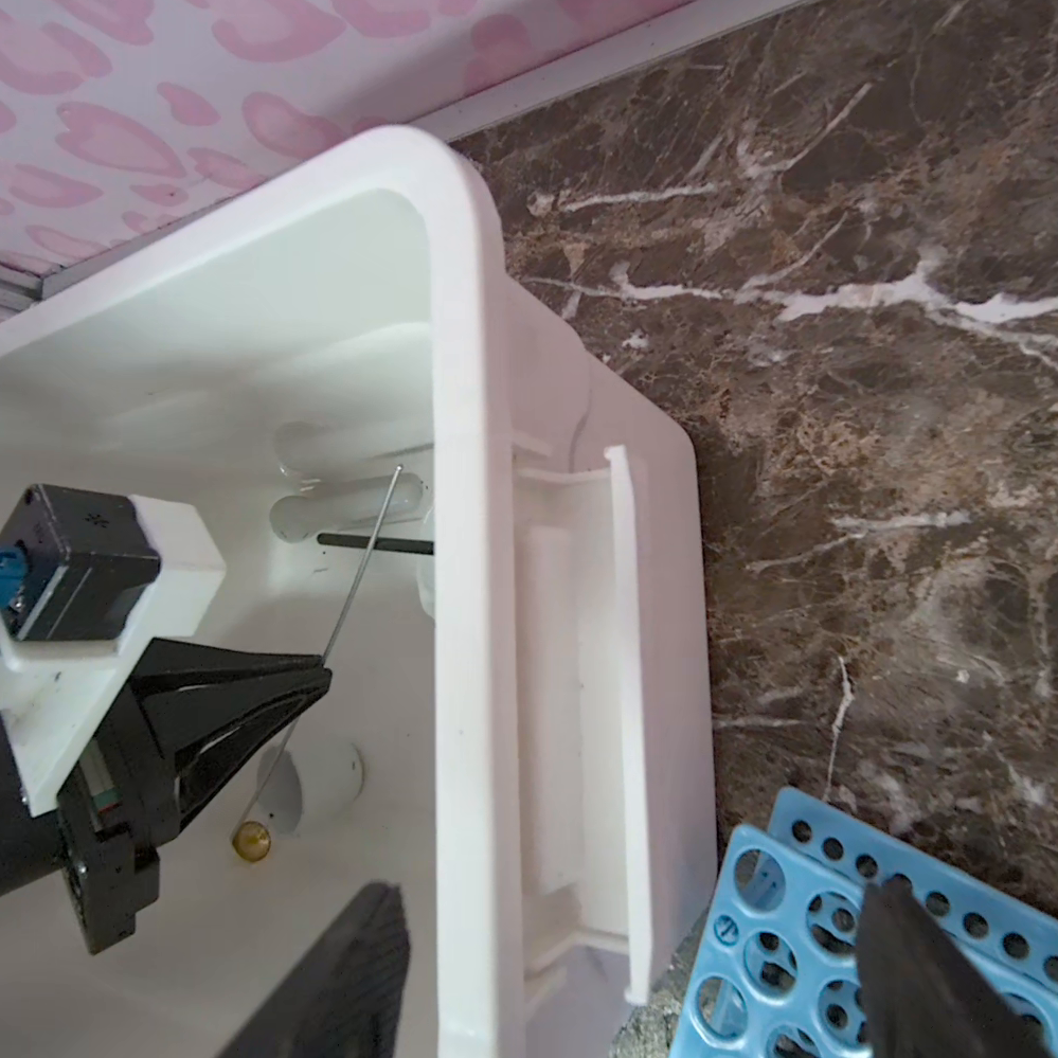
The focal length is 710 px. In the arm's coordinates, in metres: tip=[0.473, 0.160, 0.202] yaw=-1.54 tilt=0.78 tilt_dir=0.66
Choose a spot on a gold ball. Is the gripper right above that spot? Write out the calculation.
Gold ball: at (253, 838)
Where the gripper would land: (878, 730)
Gap right in the image ≈ -0.316 m
Gap up in the image ≈ -0.069 m
Image right, in the arm's axes = (cos(yaw), sin(yaw)) = (cos(-1.54), sin(-1.54)) = (0.031, -1.000)
Image up, in the arm's axes = (-sin(yaw), cos(yaw)) = (1.000, 0.031)
Move = gap right × image right + gap up × image up = -0.316 × (0.031, -1.000) + (-0.069) × (1.000, 0.031) = (-0.079, 0.314) m
Target = tip + move = (0.473, 0.160) + (-0.079, 0.314) = (0.394, 0.474) m
Distance to move = √((-0.079)² + 0.314²) = 0.324 m
Lined up (within 0.02 m)? 0.324 ≥ 0.02, so no
